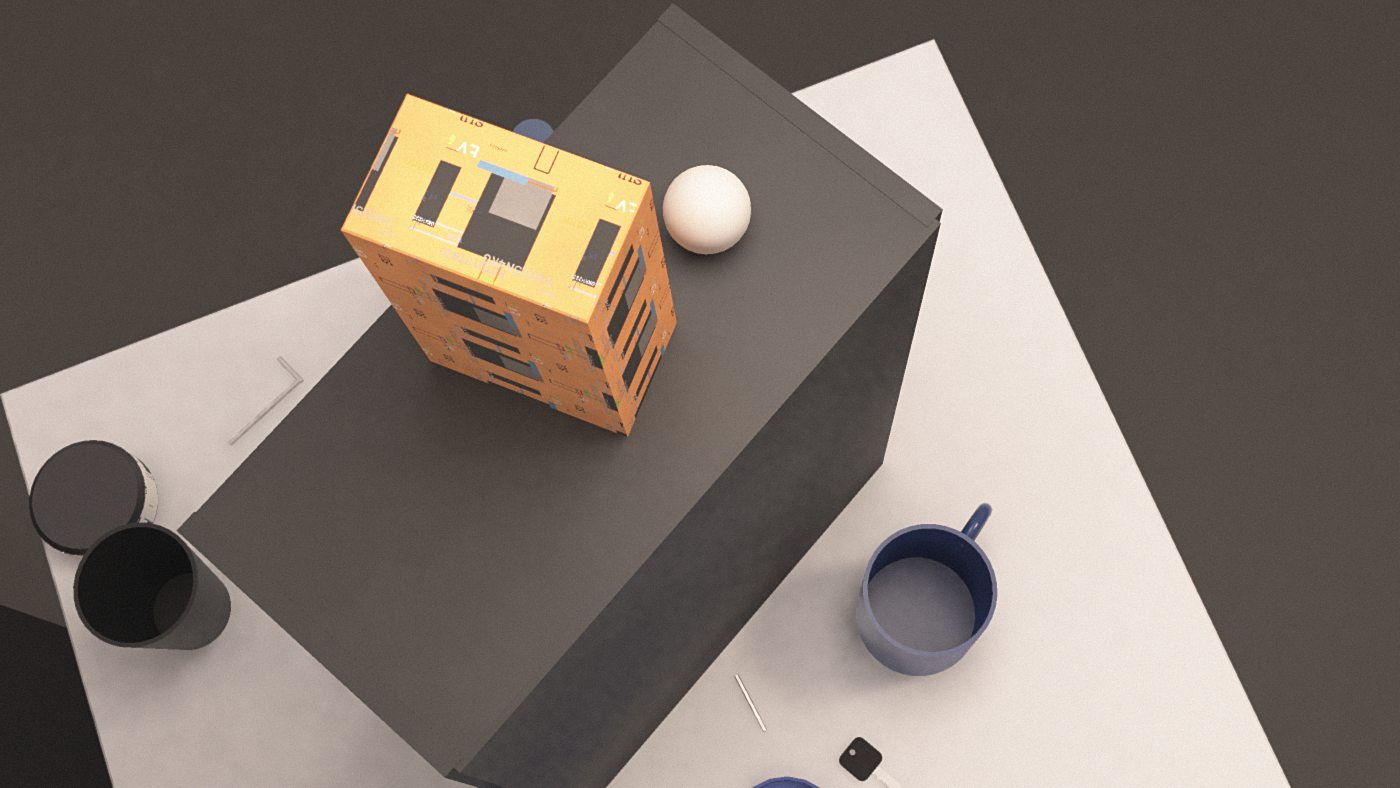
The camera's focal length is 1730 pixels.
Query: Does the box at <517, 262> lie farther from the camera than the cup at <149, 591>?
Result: no
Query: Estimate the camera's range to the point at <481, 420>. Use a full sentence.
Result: Looking through the camera, the point at <481, 420> is about 0.78 meters away.
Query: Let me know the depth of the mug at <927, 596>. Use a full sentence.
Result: The distance between the lens and the mug at <927, 596> is 1.23 meters.
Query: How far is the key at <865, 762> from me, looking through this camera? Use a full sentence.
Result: The camera's distance to the key at <865, 762> comes out to 1.20 meters.
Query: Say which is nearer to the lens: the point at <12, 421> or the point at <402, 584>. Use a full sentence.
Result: Between the point at <12, 421> and the point at <402, 584>, the lens is nearest to the point at <402, 584>.
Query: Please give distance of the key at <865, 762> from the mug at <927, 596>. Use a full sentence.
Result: The direct distance between the key at <865, 762> and the mug at <927, 596> works out to 0.12 meters.
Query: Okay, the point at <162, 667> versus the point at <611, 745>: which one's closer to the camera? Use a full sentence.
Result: From the camera's viewpoint, the closer of the point at <162, 667> and the point at <611, 745> is the point at <611, 745>.
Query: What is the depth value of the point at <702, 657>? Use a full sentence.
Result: Along the camera's viewing axis, the point at <702, 657> is 1.16 meters out.
